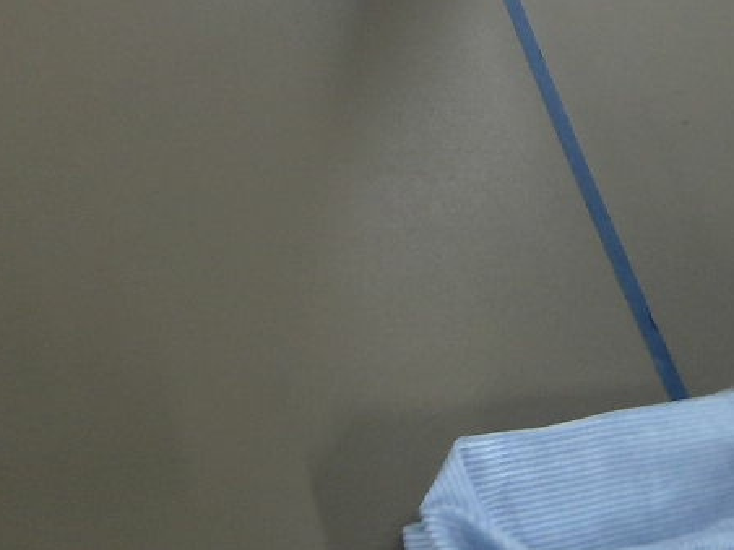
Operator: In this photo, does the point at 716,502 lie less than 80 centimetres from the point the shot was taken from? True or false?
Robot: true
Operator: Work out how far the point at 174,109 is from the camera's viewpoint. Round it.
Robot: 35 centimetres
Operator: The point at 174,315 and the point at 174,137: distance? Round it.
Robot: 9 centimetres
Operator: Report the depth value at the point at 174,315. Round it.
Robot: 32 centimetres
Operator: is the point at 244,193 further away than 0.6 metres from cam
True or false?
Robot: false
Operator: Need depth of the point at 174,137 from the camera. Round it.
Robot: 35 centimetres
